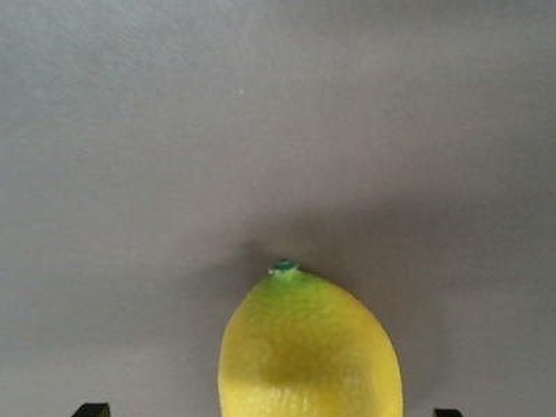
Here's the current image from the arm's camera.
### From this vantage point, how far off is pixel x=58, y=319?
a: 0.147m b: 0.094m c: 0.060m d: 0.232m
d

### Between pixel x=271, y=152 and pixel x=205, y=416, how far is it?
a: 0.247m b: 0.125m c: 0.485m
b

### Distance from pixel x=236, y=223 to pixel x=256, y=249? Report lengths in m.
0.013m

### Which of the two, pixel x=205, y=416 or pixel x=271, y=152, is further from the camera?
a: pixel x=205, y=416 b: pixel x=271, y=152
a

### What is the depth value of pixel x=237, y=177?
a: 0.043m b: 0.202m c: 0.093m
b

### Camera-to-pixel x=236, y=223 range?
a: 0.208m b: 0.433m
a

